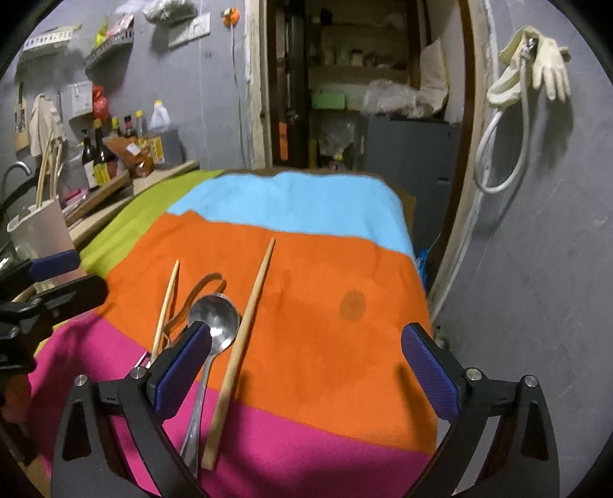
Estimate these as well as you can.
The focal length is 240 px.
What's the distance to point <235, 195> from the camera position?
(A) 11 centimetres
(B) 20 centimetres
(C) 36 centimetres
Answer: C
Is it more than 40 centimetres from the camera to point <430, 153>?
(A) No
(B) Yes
Answer: B
From this vantage point, how far off is point <354, 251>?
(A) 24 centimetres
(B) 34 centimetres
Answer: A
Point <205, 272> and point <489, 208>: which one is nearer to the camera?
(A) point <489, 208>
(B) point <205, 272>
Answer: B
how far is it point <235, 195> to point <430, 153>
(A) 95 centimetres
(B) 66 centimetres
Answer: A
Is point <386, 93> nearer the camera than point <308, 103>, or is it the reverse?
(A) point <386, 93>
(B) point <308, 103>
Answer: A
What distance separates point <489, 208> from point <308, 103>?
(A) 127 centimetres
(B) 238 centimetres
Answer: A
